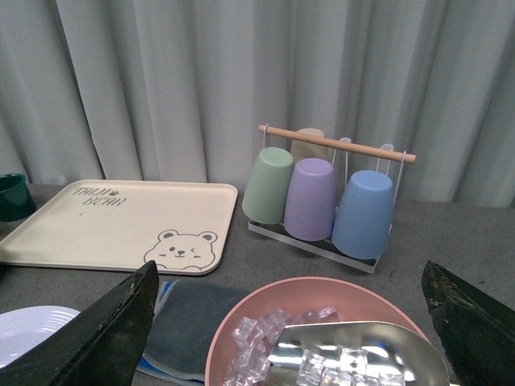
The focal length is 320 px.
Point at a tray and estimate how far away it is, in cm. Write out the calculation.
Location: (100, 224)
Edge pixels: (24, 222), (227, 230)
Size in the image = √((227 − 24)² + (230 − 222)²) = 203 px
Actual size ≈ 38.8 cm
Distance = focal length × actual size ÷ size in the image = 320 × 38.8 ÷ 203 = 61.2 cm
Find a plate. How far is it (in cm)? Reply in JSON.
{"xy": [26, 327], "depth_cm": 38.8}
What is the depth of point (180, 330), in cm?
38.8
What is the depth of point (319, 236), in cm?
47.1
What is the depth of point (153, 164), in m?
0.699
